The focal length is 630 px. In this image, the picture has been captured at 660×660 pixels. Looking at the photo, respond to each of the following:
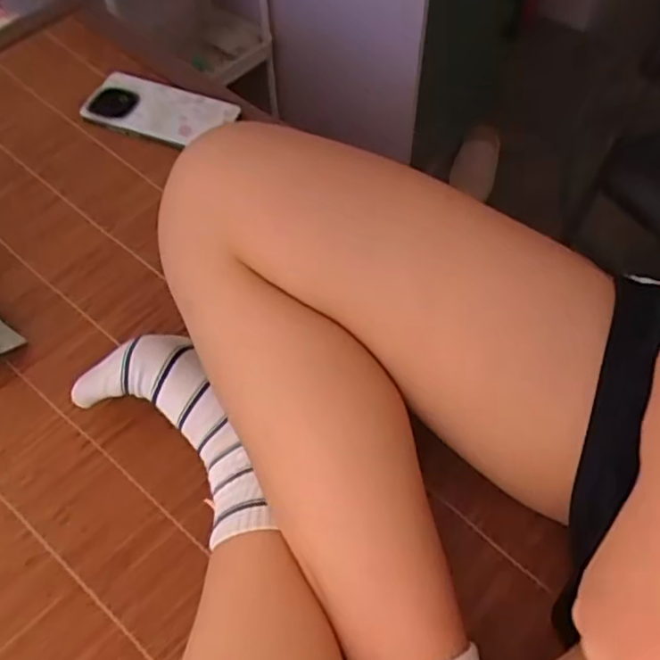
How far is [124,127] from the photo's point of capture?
26.36 inches

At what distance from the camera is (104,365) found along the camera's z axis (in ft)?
1.558

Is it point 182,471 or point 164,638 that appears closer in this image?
point 164,638

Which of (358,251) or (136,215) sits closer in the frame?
(358,251)

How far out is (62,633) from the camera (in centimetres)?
42.8

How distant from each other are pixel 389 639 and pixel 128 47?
2.248 feet

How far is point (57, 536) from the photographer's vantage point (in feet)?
1.526

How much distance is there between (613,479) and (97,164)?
561 millimetres

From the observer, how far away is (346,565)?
0.386 meters

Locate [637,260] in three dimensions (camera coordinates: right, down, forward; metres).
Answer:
(0.533, -0.120, 1.088)

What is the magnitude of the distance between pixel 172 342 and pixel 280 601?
21.0cm

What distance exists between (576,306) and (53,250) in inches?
18.34

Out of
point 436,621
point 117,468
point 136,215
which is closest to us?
point 436,621

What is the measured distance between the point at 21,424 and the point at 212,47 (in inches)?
37.03

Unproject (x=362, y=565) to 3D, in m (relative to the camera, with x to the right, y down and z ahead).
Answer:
(0.020, 0.144, 0.385)

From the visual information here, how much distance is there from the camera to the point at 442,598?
0.391 metres

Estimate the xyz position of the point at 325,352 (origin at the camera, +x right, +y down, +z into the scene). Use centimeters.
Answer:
(-0.3, 1.5, 40.1)

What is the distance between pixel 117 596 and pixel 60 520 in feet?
0.242

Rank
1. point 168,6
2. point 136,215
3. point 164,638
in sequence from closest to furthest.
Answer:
1. point 164,638
2. point 136,215
3. point 168,6

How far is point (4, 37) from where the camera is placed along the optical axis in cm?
72.4

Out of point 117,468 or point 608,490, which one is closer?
point 608,490

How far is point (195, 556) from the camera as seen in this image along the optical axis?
46.6 cm

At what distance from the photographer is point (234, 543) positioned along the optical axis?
0.412m
